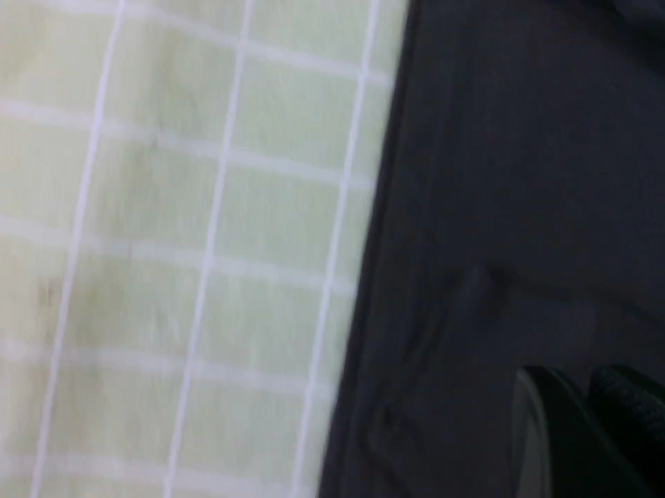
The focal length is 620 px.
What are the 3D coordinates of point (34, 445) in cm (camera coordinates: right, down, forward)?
(-10.8, 7.1, 22.7)

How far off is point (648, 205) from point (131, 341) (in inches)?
8.11

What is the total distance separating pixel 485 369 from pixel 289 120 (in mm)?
121

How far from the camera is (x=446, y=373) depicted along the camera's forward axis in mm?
240

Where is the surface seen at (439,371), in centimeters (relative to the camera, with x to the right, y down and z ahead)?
(4.1, 4.7, 24.0)

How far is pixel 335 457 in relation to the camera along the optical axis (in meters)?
0.24

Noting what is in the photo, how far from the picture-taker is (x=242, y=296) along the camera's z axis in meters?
0.24

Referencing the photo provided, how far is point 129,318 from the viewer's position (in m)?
0.23

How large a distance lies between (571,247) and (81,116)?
0.619 ft

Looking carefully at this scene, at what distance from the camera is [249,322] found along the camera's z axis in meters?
0.24

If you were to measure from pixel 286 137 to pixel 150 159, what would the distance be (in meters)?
0.05

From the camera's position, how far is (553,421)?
96mm

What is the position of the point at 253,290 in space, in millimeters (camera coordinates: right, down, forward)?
(-30, 16, 236)

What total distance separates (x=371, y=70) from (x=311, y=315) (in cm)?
9.6

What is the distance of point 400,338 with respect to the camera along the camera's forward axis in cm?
24.0

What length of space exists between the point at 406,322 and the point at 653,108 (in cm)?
12.7

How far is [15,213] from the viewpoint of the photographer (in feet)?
0.72

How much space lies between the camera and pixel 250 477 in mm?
237
